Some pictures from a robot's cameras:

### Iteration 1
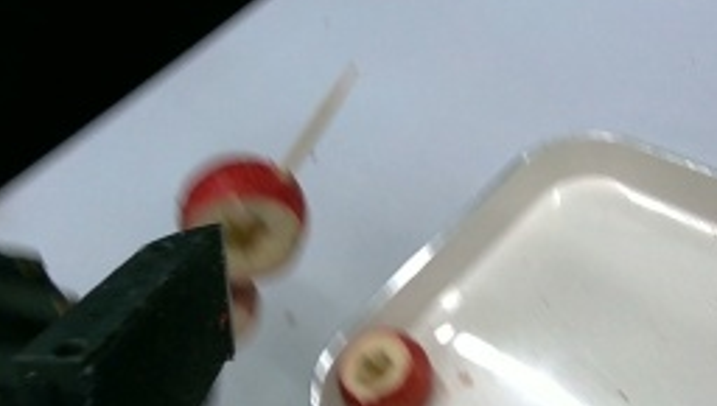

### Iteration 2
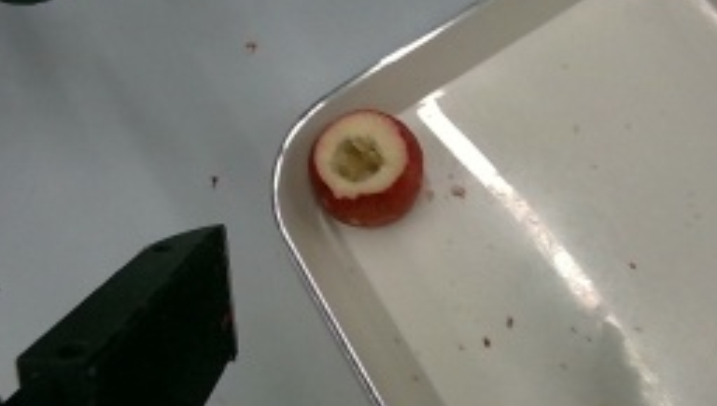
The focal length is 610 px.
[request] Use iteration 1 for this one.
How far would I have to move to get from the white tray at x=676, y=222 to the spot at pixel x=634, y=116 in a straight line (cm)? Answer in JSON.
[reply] {"answer_cm": 6.2}
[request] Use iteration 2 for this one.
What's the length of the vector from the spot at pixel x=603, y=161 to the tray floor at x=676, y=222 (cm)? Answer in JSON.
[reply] {"answer_cm": 2.6}
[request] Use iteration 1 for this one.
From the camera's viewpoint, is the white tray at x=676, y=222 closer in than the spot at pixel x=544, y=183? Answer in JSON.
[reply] {"answer": true}
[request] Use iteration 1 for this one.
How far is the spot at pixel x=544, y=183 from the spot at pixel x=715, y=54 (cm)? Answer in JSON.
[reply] {"answer_cm": 9.8}
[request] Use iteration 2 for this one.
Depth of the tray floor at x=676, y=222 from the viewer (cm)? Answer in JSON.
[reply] {"answer_cm": 15.4}
